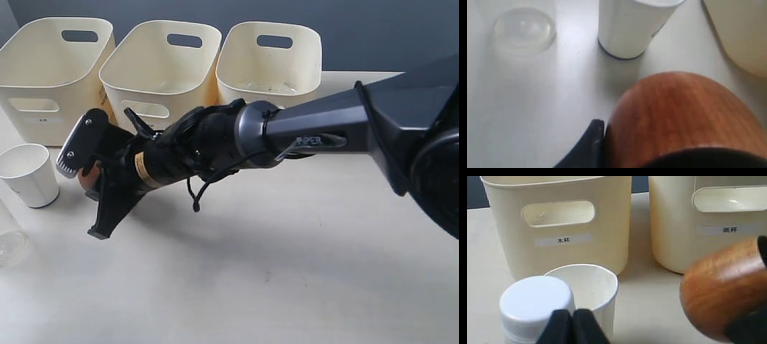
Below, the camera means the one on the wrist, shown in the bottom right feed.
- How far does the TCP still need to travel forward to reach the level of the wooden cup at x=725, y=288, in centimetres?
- ~13.7 cm.
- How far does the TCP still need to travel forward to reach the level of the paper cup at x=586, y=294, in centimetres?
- ~20.4 cm.
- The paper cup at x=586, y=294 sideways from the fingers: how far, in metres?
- 0.017 m to the right.
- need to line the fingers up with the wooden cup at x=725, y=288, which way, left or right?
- Right.
